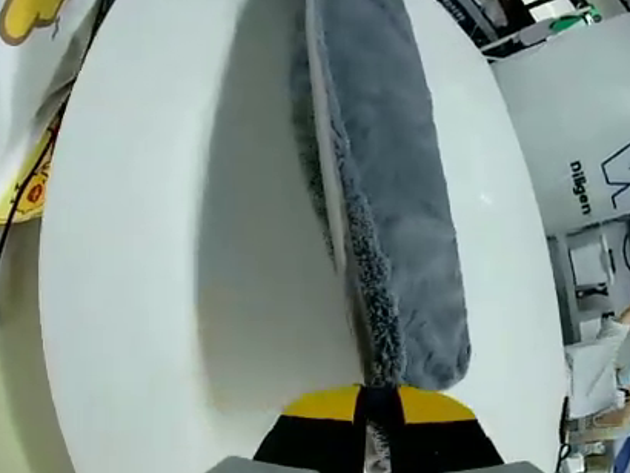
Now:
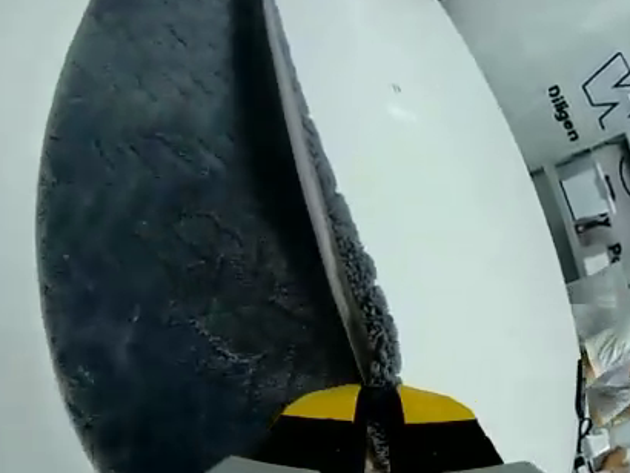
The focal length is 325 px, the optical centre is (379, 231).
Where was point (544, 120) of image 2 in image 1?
[562, 192]
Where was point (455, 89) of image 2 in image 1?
[508, 175]
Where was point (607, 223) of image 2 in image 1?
[605, 292]
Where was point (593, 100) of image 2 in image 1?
[609, 178]
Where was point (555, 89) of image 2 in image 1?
[577, 165]
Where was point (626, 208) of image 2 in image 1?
[623, 280]
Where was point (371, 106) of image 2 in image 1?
[474, 192]
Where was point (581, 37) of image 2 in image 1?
[608, 120]
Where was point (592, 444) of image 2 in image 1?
[570, 465]
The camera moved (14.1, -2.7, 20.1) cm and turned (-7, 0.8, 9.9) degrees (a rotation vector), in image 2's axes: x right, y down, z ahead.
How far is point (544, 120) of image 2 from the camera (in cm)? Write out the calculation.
Same point in image 1: (562, 192)
Lens distortion: too large to triangulate
Estimated depth ≈ 200.2 cm
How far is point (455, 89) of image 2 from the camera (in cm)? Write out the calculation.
Same point in image 1: (508, 175)
Lens distortion: too large to triangulate
Estimated depth ≈ 55.6 cm
